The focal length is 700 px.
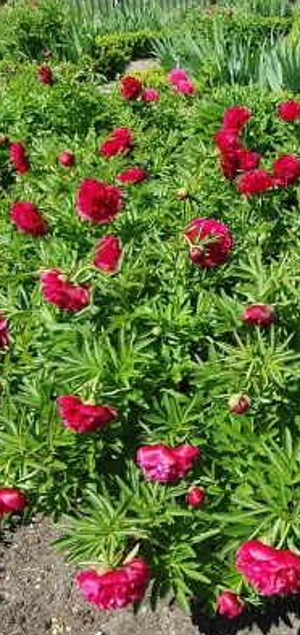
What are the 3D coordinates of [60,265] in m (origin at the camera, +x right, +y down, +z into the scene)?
(-0.36, -0.21, 2.96)

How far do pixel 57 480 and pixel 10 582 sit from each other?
704mm

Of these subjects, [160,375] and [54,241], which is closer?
[160,375]

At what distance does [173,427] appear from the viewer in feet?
7.39

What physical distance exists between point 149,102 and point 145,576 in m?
3.88

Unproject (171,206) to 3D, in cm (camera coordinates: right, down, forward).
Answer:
(11, -53, 343)

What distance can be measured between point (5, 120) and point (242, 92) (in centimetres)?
185

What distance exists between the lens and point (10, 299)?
10.0 ft

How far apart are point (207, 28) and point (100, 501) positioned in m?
8.45

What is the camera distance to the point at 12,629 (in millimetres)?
2634

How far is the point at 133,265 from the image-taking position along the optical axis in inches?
105

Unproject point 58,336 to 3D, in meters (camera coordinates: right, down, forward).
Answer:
(-0.33, 0.07, 2.60)

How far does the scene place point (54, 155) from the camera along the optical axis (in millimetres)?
4186

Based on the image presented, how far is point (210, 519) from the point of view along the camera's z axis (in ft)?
7.07

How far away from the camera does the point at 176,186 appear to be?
11.9ft

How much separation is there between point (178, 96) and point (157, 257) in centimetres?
310

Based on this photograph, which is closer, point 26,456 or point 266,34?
point 26,456

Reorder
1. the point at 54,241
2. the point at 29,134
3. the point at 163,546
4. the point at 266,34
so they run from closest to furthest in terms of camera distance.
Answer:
the point at 163,546 < the point at 54,241 < the point at 29,134 < the point at 266,34

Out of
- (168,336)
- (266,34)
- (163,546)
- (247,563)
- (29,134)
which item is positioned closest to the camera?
(247,563)

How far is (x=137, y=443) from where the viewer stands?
2.45 metres

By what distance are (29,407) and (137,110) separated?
132 inches

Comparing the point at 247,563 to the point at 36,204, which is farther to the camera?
the point at 36,204

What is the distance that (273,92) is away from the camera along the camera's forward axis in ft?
19.4
